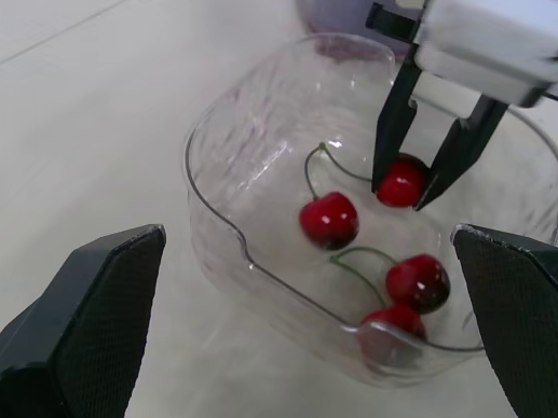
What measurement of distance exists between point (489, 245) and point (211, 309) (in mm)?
146

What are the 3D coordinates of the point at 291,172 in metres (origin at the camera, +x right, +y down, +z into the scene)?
(0.008, -0.023, 0.267)

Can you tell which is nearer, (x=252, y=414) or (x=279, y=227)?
(x=252, y=414)

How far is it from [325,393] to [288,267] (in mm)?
65

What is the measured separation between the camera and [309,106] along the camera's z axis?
0.303 metres

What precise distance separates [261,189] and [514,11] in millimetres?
166

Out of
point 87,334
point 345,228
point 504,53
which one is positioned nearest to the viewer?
point 87,334

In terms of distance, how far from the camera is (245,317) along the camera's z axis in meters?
0.207

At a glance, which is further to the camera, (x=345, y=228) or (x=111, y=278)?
(x=345, y=228)

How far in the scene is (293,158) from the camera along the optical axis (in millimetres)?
273

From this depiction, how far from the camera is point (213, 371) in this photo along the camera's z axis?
19.2 centimetres

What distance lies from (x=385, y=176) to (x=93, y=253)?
0.612 feet

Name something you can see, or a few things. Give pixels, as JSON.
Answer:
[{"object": "clear bowl", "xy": [232, 153]}]

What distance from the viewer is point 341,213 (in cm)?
22.8

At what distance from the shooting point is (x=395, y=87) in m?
0.201

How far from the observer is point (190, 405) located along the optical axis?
0.596 feet

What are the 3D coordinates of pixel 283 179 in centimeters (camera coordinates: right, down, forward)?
(0.3, -1.9, 26.3)

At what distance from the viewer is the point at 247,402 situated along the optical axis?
0.613ft
